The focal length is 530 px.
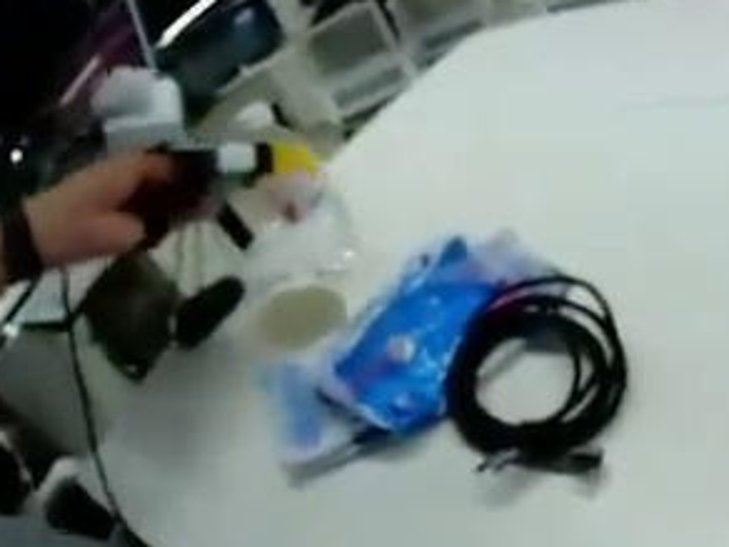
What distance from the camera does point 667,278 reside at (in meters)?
0.291

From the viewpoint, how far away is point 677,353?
245mm

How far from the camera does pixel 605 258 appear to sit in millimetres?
334

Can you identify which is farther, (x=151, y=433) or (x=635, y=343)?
(x=151, y=433)

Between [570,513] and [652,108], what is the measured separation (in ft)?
1.440

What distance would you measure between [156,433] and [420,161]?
0.430 meters

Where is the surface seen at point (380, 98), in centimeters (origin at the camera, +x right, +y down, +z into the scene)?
(6.2, -92.8, 270.9)

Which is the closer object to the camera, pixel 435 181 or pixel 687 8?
pixel 435 181

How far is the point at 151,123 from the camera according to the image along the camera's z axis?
1.267 ft

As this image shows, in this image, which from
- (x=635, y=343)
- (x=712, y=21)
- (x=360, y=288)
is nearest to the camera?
(x=635, y=343)

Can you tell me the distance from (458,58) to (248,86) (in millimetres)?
3779

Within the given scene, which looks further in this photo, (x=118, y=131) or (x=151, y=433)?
(x=151, y=433)

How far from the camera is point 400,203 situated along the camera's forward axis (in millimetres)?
569

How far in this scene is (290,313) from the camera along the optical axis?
50.1 cm

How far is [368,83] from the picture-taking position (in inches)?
105.27

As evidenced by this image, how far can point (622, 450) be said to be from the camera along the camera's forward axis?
22.1 cm

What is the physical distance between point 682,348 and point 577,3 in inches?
97.75

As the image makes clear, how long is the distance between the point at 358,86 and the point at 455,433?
2636 millimetres

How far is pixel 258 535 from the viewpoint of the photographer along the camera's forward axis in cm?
30.1

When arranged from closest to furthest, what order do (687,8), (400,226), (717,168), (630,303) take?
(630,303) < (717,168) < (400,226) < (687,8)

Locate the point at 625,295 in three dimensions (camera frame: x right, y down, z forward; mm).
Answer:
(159, 10, 299)

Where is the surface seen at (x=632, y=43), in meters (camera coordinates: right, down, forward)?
(0.375, -0.358, 0.664)

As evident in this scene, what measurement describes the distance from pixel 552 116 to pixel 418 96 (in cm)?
39.6
